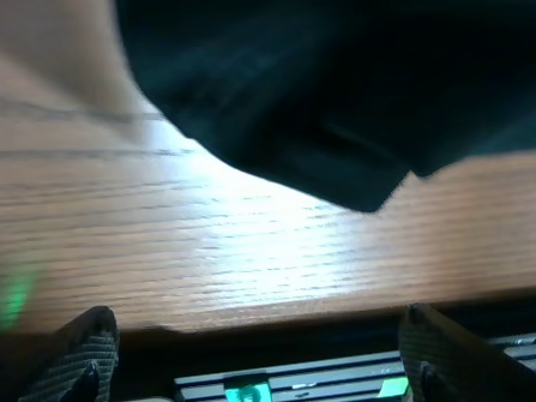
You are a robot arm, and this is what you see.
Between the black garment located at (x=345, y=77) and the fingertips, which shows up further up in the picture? the black garment located at (x=345, y=77)
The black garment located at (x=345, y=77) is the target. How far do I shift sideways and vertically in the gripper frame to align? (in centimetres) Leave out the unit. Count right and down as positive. (2.3, -5.3)
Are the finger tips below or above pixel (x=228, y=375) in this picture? above
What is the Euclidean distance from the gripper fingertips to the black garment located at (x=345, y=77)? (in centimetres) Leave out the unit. 6.6
